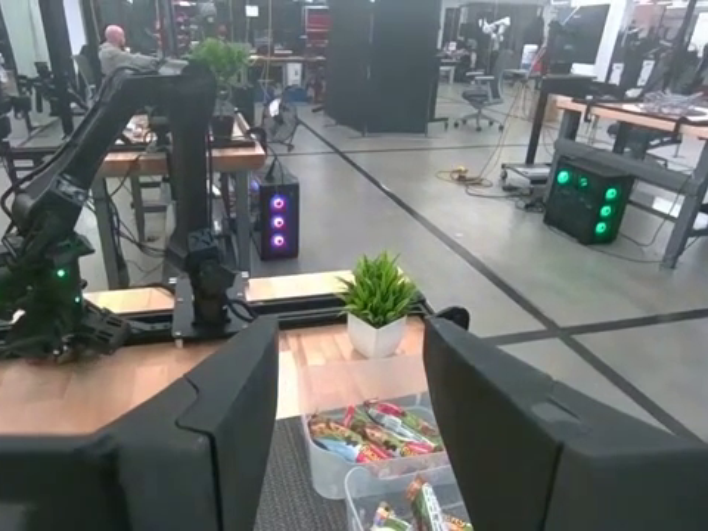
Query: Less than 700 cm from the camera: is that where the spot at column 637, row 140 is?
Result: yes
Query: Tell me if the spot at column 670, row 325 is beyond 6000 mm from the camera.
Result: no
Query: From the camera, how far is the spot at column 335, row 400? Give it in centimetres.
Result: 61.4
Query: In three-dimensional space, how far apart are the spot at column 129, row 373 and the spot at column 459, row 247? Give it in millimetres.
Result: 2692
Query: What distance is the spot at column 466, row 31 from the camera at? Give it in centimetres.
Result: 545.9
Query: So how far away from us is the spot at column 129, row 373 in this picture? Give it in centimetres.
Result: 66.6
